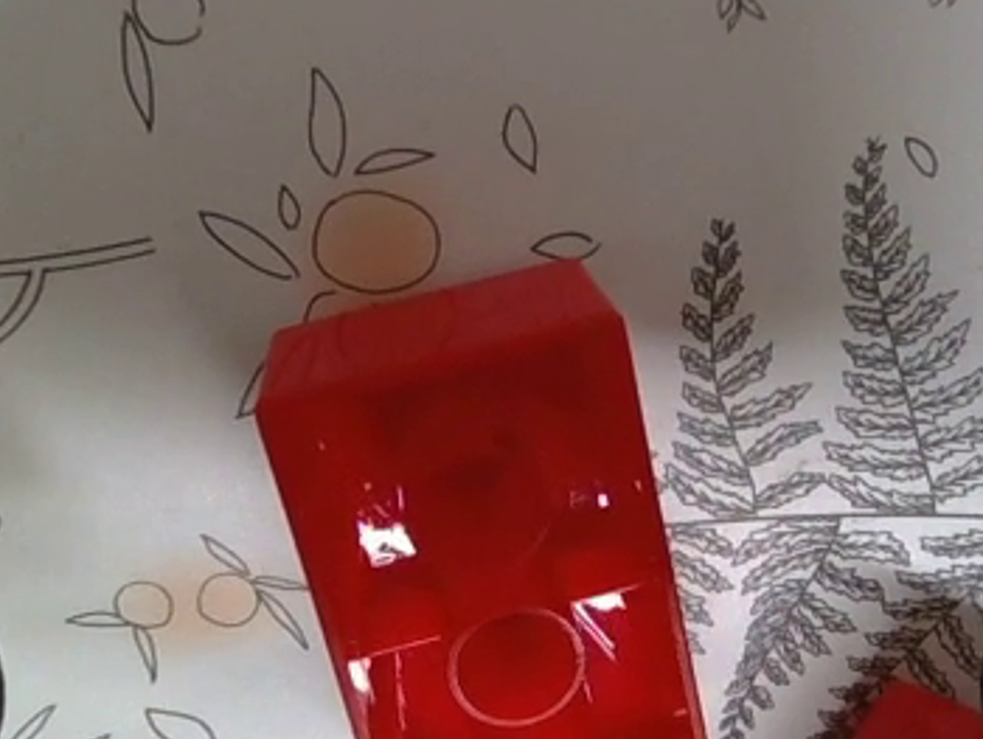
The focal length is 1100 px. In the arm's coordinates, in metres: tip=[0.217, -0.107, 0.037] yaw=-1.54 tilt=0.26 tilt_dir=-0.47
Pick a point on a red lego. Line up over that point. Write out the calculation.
Red lego: at (501, 588)
Spot straight below the gripper: (481, 611)
Offset right in the image ≈ 0.002 m
Offset up in the image ≈ 0.002 m
Image right, in the arm's axes = (cos(yaw), sin(yaw)) = (cos(-1.54), sin(-1.54)) = (0.031, -1.000)
Image up, in the arm's axes = (-sin(yaw), cos(yaw)) = (1.000, 0.031)
Move = offset right · image right + offset up · image up = 0.002 · (0.031, -1.000) + 0.002 · (1.000, 0.031) = (0.002, -0.002) m
Target = tip + move = (0.217, -0.107) + (0.002, -0.002) = (0.219, -0.109) m
Length of the move = √(0.002² + (-0.002)²) = 0.003 m
Lined up to begin with (within 0.02 m)? 0.003 < 0.02, so yes
